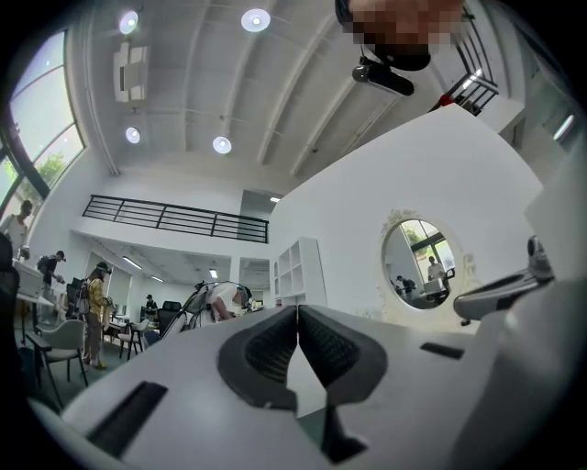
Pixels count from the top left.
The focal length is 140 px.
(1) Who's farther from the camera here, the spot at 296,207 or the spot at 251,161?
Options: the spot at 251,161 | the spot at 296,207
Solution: the spot at 251,161
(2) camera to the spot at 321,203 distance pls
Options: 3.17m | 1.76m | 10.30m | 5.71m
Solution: 1.76m
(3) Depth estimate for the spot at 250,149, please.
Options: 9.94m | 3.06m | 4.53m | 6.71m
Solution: 4.53m
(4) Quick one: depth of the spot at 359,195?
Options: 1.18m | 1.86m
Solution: 1.18m
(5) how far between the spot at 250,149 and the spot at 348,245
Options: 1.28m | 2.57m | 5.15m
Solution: 5.15m
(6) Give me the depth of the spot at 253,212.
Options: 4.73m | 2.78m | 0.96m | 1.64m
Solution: 4.73m
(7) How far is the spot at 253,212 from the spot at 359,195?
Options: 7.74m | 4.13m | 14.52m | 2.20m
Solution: 4.13m
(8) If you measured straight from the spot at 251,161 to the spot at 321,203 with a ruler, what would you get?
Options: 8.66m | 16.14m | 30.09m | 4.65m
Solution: 4.65m
